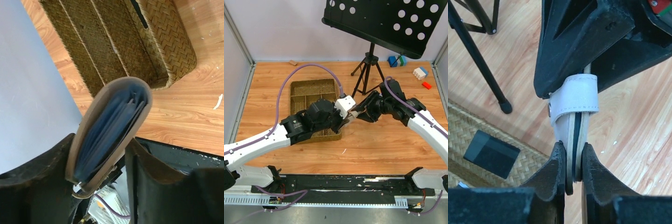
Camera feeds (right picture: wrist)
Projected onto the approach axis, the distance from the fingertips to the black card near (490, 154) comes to 11 cm.
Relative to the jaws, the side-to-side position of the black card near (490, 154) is 14 cm left.
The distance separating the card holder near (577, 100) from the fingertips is 4 cm.
